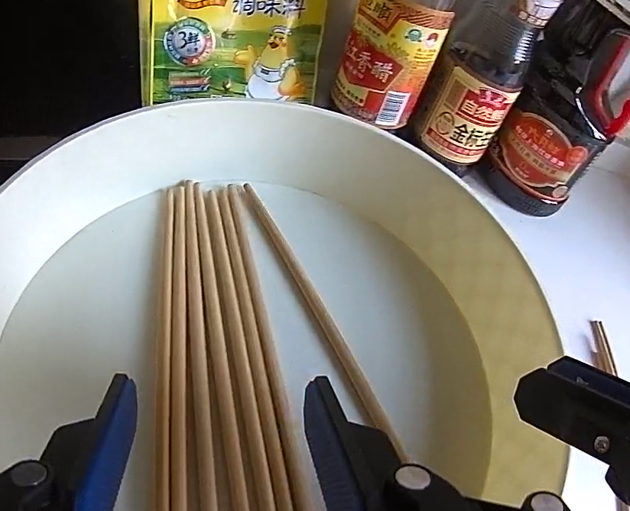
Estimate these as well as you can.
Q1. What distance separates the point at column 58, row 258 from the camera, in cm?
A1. 22.5

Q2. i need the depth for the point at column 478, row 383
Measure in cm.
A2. 25.1

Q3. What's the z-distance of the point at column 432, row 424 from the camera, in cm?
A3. 23.0

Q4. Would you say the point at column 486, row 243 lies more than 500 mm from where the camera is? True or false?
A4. False

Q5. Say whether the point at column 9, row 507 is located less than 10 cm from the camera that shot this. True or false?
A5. True

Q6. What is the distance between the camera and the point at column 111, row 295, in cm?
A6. 22.3

